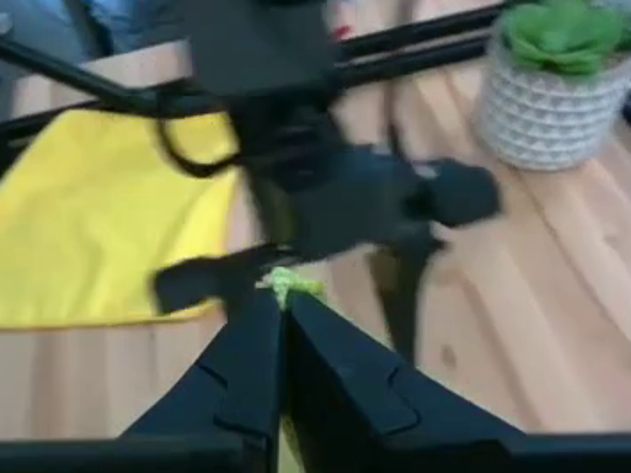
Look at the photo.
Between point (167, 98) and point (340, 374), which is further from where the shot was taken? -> Point (167, 98) is further.
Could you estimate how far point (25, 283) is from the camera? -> Its depth is about 588 millimetres.
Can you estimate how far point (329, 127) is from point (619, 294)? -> Estimated: 390 millimetres.
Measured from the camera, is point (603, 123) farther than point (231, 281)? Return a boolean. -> true
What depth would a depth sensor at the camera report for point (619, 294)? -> Around 553 millimetres.
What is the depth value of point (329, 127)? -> It's roughly 282 millimetres from the lens.
